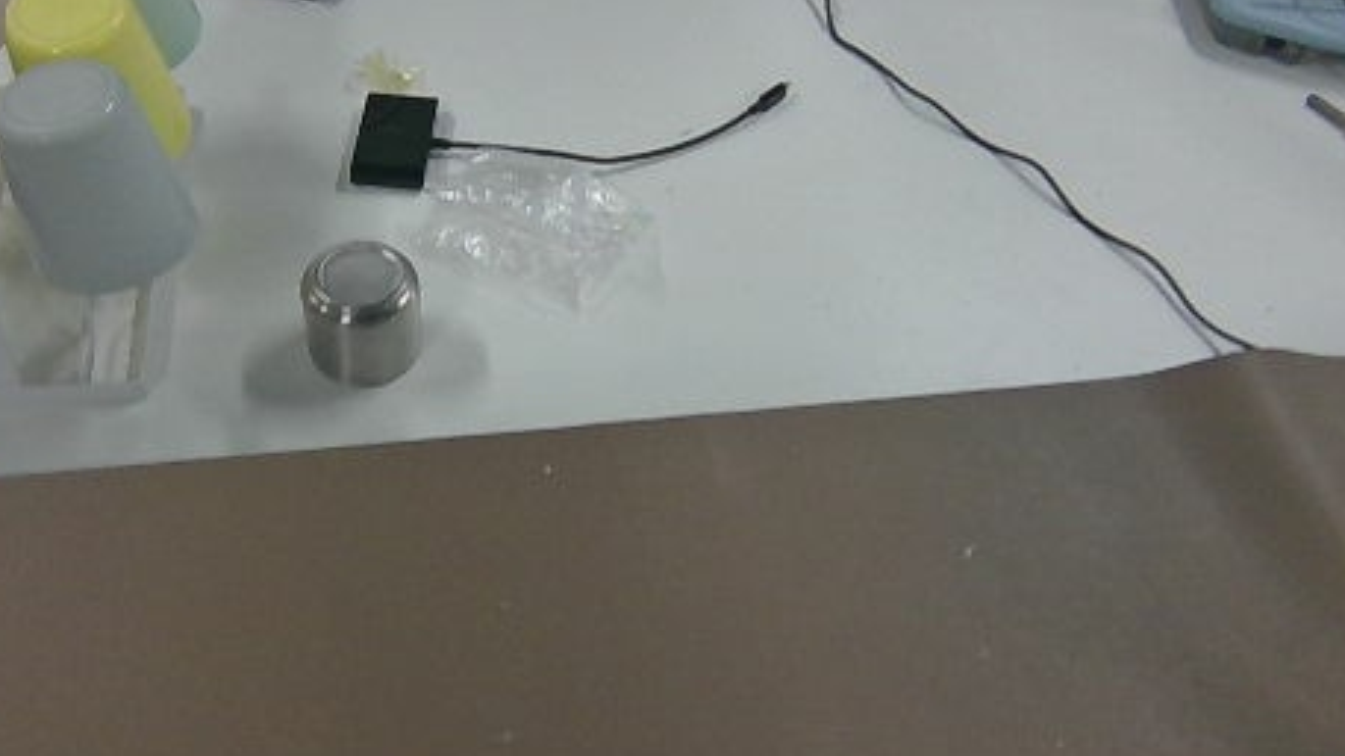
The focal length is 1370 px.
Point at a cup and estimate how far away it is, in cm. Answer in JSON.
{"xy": [95, 186], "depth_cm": 58.5}
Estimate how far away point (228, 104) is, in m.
0.842
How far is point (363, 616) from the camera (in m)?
0.486
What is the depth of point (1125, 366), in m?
0.728
